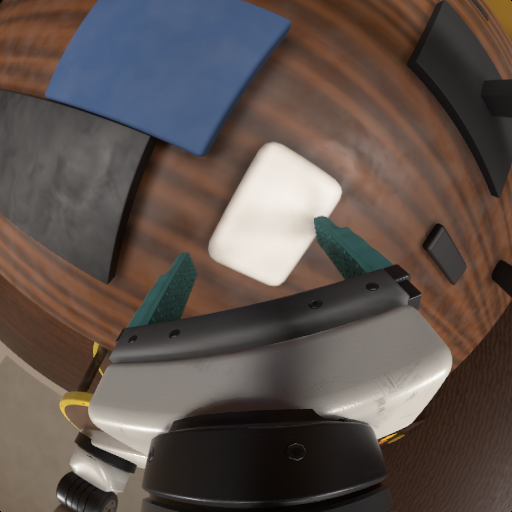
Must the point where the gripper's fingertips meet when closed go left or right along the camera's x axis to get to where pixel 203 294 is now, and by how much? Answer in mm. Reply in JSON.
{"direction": "left", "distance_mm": 61}

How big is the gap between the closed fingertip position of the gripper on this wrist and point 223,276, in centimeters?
7.8

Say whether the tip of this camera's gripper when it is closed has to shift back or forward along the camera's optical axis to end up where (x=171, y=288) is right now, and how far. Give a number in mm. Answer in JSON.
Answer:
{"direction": "back", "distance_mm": 48}

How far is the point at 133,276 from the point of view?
9.53 inches

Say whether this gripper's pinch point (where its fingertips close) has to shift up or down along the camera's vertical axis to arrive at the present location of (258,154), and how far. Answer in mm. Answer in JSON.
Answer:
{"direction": "up", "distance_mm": 80}

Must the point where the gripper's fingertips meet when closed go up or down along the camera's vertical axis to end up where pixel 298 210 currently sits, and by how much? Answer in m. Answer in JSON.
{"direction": "up", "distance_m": 0.033}

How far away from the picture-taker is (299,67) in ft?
0.50

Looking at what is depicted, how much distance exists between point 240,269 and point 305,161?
0.12 metres

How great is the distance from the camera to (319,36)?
0.13 metres

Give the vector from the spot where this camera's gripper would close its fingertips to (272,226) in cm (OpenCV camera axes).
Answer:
(1.7, -1.9, 0.8)

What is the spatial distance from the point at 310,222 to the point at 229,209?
0.07 metres

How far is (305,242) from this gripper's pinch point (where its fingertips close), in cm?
5.3

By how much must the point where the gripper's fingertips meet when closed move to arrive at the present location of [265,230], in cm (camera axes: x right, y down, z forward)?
(1.1, -1.5, 0.9)

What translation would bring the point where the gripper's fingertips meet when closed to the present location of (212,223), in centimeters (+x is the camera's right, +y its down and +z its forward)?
(-4.2, -2.6, 3.4)

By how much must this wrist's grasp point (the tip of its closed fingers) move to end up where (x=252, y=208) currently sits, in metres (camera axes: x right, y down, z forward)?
(0.000, -0.033, -0.001)

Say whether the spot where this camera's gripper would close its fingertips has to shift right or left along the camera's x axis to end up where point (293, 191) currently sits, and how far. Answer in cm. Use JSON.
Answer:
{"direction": "right", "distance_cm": 3.5}

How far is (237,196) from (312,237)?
8.0cm

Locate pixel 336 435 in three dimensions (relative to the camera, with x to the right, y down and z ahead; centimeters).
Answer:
(1.5, 3.3, 2.9)

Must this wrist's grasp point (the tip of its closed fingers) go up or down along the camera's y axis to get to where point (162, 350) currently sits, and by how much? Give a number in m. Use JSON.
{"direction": "down", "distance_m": 0.040}

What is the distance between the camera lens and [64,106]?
12.5cm
